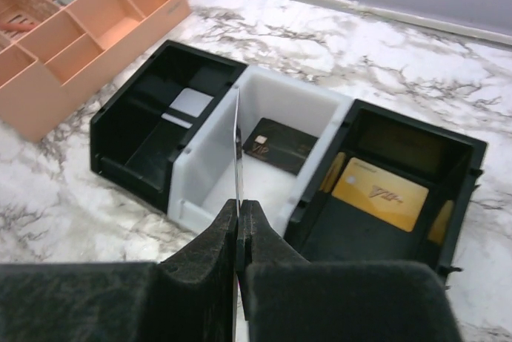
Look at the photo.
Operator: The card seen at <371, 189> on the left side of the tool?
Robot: no
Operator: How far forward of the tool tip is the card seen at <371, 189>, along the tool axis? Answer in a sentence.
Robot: Counting only the direction the gripper points, the card seen at <371, 189> is ahead of the jaw tips by 11.8 centimetres.
